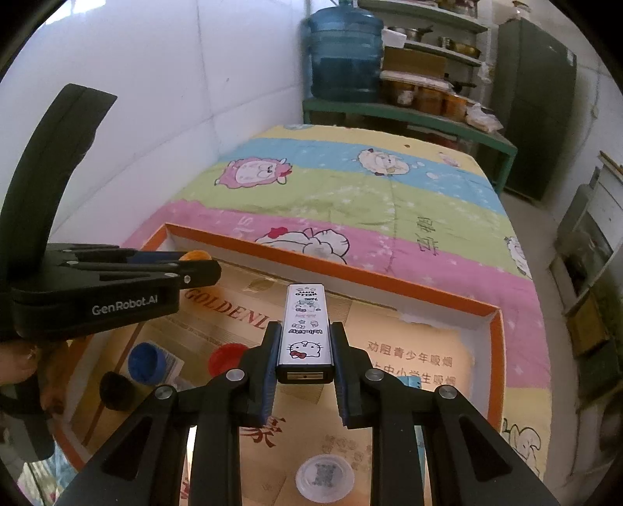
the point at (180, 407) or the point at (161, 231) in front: The point at (180, 407)
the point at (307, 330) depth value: 11.4 cm
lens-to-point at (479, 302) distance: 13.5 cm
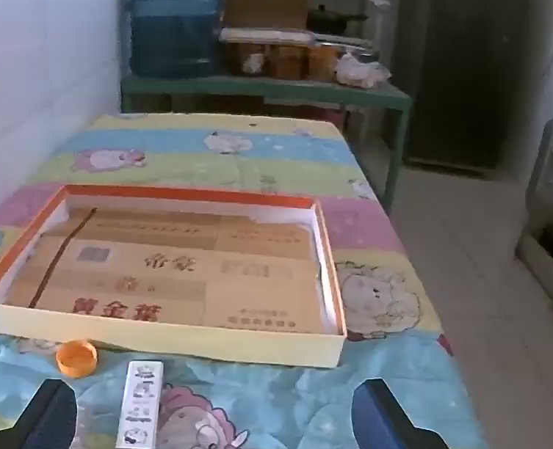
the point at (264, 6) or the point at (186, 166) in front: The point at (186, 166)
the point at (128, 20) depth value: 114.6 cm
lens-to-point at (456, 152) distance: 226.3 cm
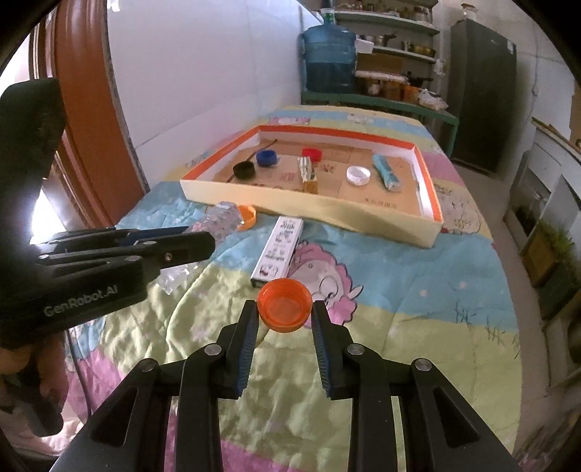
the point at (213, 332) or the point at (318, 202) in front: The point at (213, 332)
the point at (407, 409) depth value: 5.5 cm
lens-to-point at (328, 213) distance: 20.8 cm
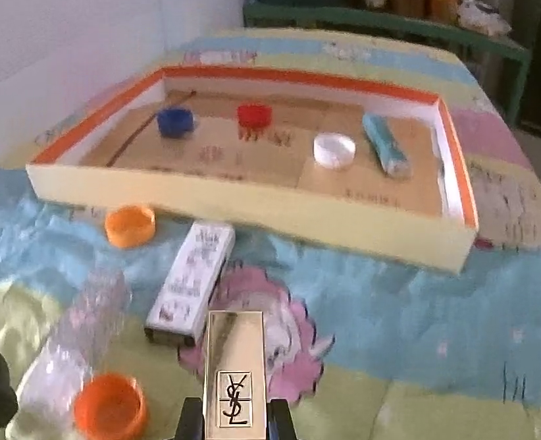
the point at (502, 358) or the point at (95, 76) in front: The point at (502, 358)
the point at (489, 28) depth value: 93.7 cm
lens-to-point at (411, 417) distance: 14.8 cm
